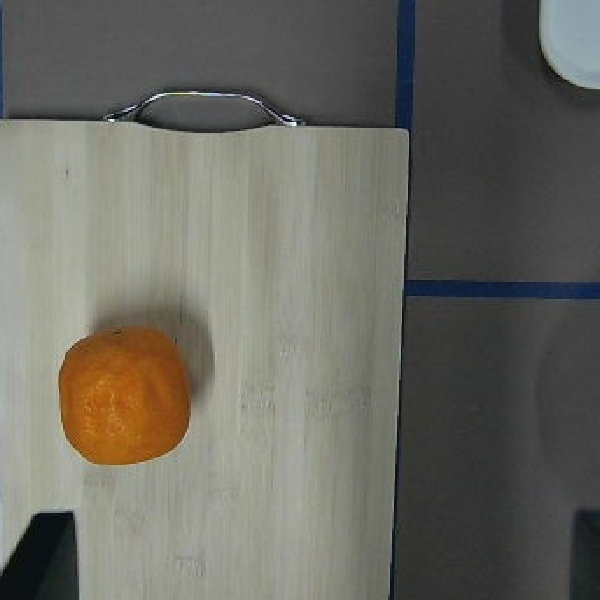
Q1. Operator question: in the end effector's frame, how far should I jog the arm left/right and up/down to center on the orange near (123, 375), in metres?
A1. It's 0.083 metres to the left and 0.041 metres down in the gripper's frame.

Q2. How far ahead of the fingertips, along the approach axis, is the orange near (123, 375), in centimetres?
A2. The orange near (123, 375) is 25.7 centimetres ahead.

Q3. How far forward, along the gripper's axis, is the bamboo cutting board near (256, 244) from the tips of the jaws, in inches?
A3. Around 12.7 inches forward.

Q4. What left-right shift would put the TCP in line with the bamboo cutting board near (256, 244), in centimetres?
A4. Looks like 1.4 centimetres to the left.

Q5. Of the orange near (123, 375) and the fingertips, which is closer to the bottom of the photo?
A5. The fingertips are nearer the bottom of the photo than the orange near (123, 375).

